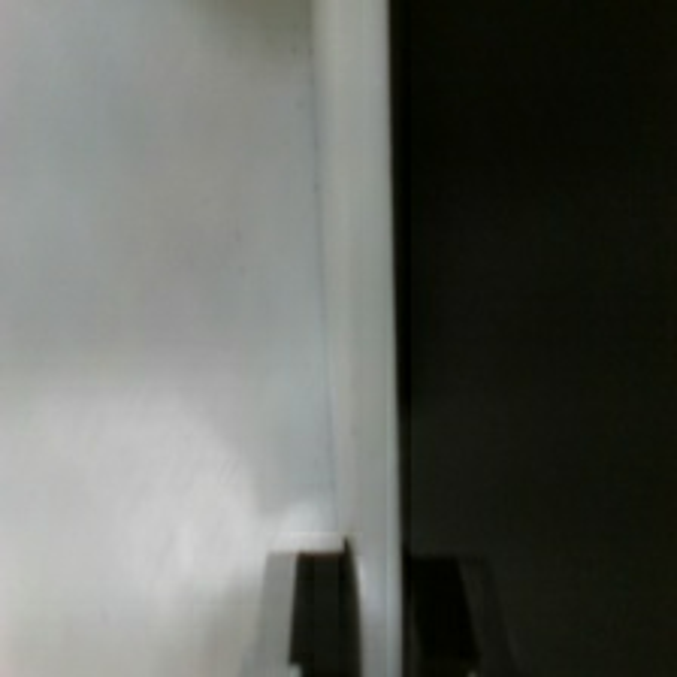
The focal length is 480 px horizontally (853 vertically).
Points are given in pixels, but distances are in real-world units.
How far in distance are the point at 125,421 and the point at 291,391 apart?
3.6cm

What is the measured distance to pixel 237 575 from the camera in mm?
113

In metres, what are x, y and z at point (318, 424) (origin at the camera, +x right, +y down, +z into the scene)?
(-0.006, 0.012, 0.111)

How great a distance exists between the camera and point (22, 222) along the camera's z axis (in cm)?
9.4

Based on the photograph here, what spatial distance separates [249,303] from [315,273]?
0.01m

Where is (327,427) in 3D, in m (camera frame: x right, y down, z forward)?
(-0.004, 0.012, 0.112)

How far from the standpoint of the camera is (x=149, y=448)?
0.11m

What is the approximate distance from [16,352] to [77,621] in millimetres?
37

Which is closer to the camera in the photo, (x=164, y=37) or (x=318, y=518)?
(x=164, y=37)

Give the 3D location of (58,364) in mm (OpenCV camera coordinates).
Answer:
(-59, 4, 100)

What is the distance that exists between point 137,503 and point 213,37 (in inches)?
2.33

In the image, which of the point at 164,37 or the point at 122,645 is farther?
the point at 122,645

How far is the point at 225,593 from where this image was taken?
113mm

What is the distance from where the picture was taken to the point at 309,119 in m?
0.10

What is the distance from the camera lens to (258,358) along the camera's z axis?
4.17 inches

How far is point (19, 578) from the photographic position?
4.15 inches

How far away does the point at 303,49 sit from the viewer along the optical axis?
97mm

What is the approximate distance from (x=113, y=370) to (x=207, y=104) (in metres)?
0.04

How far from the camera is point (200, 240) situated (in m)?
0.10
